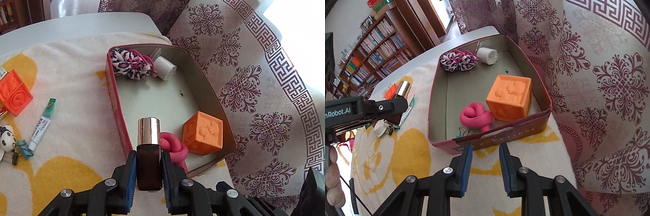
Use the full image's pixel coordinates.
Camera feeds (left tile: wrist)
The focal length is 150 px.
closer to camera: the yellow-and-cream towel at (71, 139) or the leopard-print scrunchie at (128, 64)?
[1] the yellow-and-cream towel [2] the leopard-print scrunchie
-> [1] the yellow-and-cream towel
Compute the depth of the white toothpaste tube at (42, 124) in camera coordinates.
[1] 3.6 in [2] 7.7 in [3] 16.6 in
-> [2] 7.7 in
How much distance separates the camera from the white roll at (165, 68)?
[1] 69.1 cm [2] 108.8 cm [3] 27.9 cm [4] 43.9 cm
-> [3] 27.9 cm
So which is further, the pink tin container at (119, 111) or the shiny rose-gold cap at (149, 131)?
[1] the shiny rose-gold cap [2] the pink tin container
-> [2] the pink tin container
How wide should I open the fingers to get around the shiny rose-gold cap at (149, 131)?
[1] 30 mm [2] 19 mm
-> [2] 19 mm
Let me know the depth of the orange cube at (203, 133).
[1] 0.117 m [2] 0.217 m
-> [2] 0.217 m
